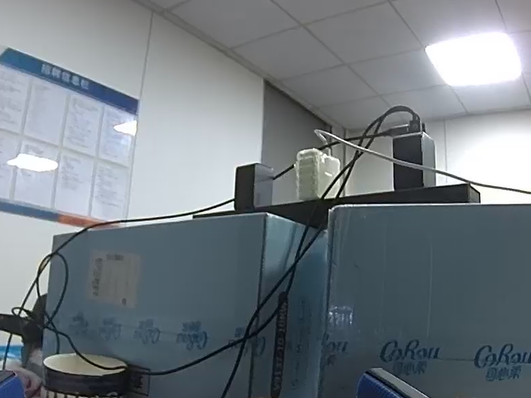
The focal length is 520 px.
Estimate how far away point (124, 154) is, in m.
2.774
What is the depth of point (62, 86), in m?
2.465
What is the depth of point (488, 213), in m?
0.396
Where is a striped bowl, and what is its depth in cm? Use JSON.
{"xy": [85, 388], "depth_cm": 60.0}
